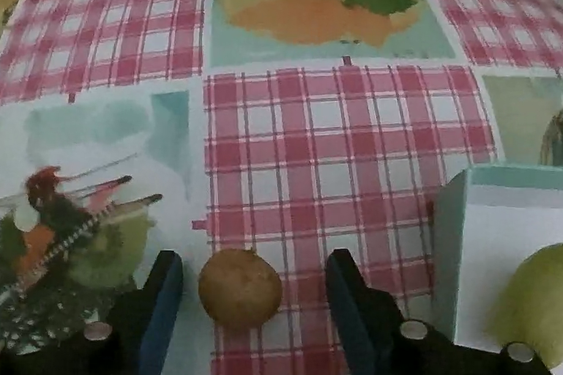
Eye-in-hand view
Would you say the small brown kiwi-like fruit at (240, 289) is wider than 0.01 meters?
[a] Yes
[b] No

a

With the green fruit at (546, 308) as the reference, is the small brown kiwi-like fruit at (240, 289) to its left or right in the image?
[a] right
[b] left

b

